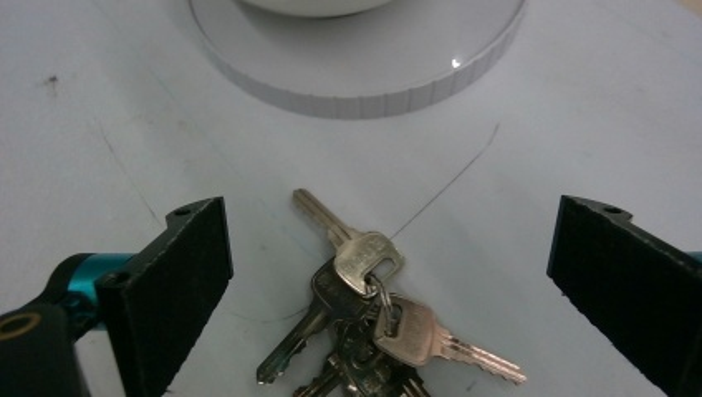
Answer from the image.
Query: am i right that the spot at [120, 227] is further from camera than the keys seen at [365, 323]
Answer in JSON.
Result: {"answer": true}
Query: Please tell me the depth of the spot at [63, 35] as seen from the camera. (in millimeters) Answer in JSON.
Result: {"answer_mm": 185}
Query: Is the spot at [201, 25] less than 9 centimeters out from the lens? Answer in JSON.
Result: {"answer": false}
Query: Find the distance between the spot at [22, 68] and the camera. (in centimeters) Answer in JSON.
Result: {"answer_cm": 17.9}
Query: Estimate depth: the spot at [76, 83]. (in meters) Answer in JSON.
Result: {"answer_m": 0.174}
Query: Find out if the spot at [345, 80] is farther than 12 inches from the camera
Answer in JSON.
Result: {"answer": false}
